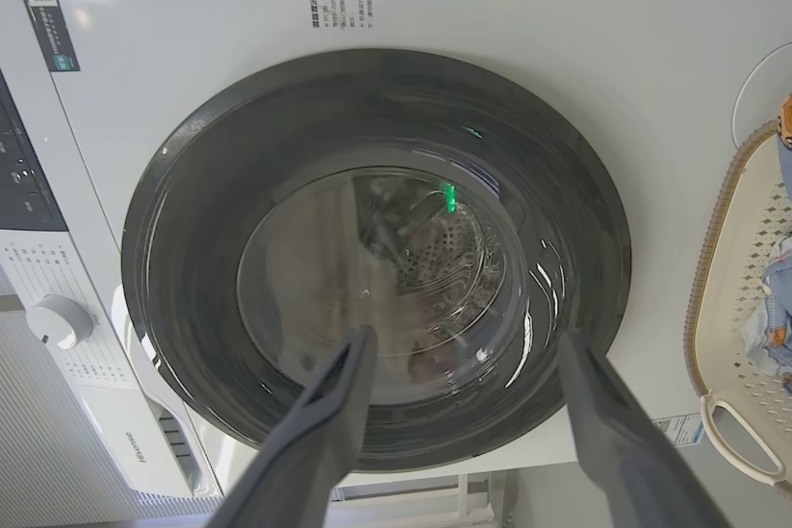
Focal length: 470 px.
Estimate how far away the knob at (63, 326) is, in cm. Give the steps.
Actual size ≈ 5.1 cm
Edge pixels: (43, 298), (76, 345)
Apparent size = √((76 − 43)² + (345 − 298)²) = 57 px
Distance from the camera = focal length × actual size ÷ apparent size = 470 × 5.1 ÷ 57 = 42.1 cm
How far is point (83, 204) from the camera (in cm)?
38.9
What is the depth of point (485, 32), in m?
0.366
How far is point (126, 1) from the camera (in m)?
0.323
